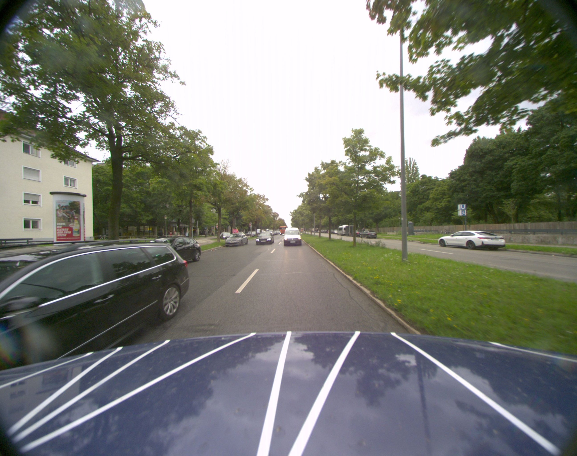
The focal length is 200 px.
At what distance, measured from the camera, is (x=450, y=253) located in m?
12.9

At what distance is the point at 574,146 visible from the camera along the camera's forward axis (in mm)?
22948

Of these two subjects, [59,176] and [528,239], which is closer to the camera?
[528,239]

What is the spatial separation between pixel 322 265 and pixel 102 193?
45003mm

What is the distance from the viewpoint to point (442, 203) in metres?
47.2

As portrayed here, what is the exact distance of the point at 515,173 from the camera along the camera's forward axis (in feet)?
106

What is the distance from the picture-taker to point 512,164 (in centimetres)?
3231

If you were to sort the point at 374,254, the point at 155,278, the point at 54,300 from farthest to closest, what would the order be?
the point at 374,254 > the point at 155,278 > the point at 54,300

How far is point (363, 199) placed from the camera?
38.7 feet

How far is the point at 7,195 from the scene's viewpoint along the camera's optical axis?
70.0ft

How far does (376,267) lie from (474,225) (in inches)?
1695

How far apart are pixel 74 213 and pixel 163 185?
5.38 m

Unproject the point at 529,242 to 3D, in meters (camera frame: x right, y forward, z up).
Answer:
(19.43, 16.45, -0.99)

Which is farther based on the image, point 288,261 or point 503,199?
point 503,199

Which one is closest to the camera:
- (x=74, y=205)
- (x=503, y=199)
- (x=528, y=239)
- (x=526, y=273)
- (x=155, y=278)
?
(x=155, y=278)

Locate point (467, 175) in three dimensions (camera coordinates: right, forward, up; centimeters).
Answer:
(3366, 3836, 1035)

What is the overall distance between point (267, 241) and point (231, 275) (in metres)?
15.1

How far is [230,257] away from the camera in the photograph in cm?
1293

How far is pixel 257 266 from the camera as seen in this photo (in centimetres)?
944

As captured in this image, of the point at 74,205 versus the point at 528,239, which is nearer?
the point at 74,205

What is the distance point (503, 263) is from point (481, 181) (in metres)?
40.2

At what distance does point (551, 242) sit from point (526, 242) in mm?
1617

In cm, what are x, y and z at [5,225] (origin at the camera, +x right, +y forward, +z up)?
(-2966, 2111, 49)
